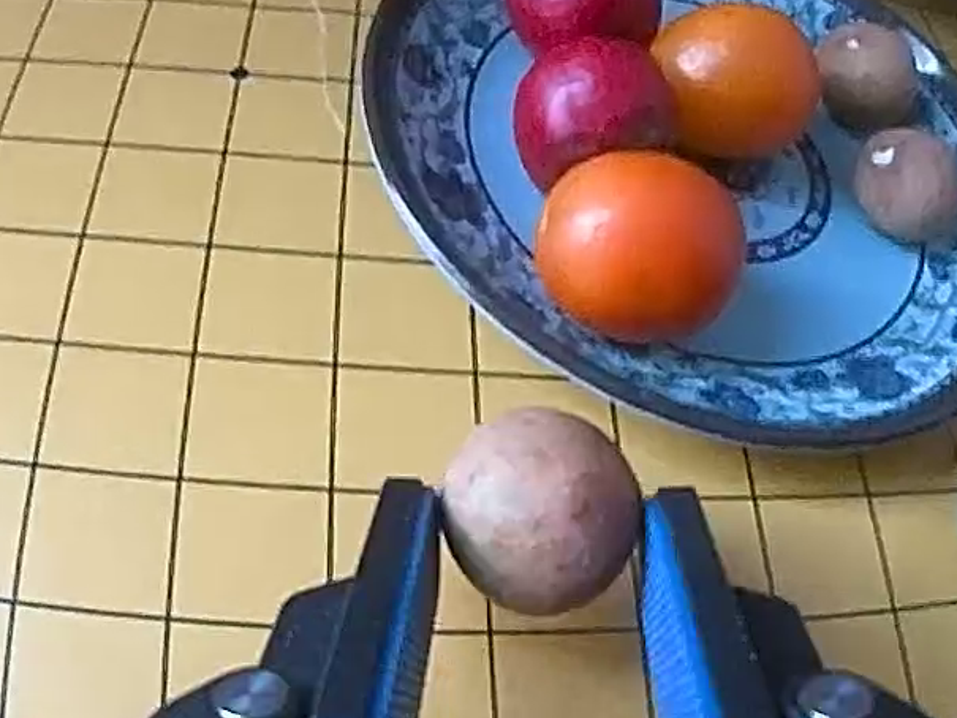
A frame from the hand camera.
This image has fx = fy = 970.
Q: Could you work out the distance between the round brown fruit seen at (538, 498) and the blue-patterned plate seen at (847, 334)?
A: About 93 mm, straight-line.
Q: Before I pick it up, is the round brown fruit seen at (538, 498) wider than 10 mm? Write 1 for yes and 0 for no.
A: 1
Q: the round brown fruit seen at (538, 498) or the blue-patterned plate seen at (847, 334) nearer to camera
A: I'd say the round brown fruit.
